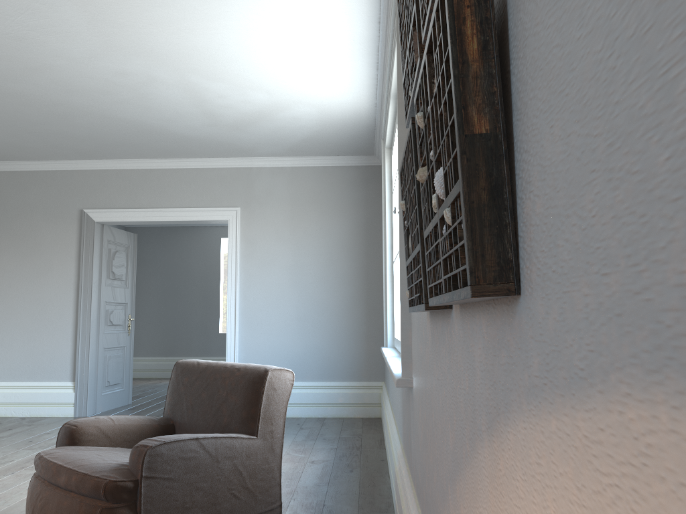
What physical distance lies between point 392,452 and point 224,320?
973cm

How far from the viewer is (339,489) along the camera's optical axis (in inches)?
139

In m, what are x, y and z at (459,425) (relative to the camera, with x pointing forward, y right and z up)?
(1.15, 0.23, -0.34)

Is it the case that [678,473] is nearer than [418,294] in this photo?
Yes

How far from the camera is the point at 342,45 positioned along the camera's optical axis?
3784mm

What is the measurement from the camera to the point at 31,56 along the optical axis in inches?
154

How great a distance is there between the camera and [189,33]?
3.61m

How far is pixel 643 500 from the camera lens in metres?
0.38

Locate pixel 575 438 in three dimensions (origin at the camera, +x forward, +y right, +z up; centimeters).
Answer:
(51, 20, -16)

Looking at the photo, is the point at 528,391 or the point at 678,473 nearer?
the point at 678,473

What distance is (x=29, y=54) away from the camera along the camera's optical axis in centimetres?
388

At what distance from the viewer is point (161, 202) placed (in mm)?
6454

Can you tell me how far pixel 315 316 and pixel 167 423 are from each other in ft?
10.9

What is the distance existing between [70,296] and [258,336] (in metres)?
2.09

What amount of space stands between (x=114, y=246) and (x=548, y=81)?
690cm

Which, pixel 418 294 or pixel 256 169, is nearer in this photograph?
pixel 418 294

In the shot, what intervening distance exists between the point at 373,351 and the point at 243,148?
2.49m

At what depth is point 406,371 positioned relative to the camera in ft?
7.76

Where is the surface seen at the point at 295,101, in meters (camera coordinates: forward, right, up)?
(4.75, -0.38, 1.21)

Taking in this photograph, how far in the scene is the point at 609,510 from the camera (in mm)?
436

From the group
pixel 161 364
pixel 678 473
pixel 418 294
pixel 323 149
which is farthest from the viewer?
pixel 161 364

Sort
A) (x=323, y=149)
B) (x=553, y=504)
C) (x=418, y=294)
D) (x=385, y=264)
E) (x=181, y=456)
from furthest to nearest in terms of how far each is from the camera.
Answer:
(x=323, y=149) → (x=385, y=264) → (x=181, y=456) → (x=418, y=294) → (x=553, y=504)

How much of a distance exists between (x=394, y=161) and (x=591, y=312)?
447cm
